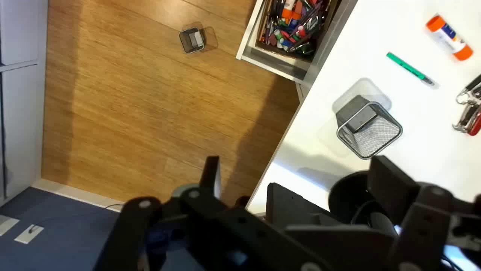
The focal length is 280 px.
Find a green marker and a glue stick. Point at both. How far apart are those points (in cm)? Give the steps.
Green marker: at (395, 58), depth ≈ 58.0 cm
Glue stick: at (440, 28), depth ≈ 53.2 cm
Difference in the image plane ≈ 7.5 cm
Depth difference = 58.0 - 53.2 = 4.8 cm
Total distance = sqrt(difference in the image plane^2 + depth difference^2) = sqrt(7.5^2 + 4.8^2) = 8.9 cm
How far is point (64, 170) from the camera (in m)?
1.796
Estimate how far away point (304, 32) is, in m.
0.909
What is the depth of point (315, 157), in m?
0.709
